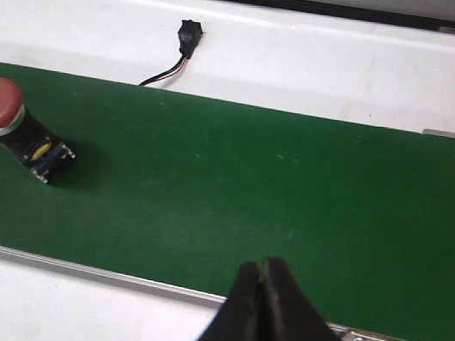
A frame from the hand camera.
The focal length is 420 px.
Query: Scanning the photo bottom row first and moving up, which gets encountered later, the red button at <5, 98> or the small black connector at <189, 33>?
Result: The small black connector.
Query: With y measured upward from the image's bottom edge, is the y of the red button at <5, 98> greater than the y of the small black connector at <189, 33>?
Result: No.
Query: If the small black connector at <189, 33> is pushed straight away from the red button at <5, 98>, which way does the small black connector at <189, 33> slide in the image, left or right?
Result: Right.
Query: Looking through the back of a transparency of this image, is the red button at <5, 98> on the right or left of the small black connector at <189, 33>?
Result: Right.
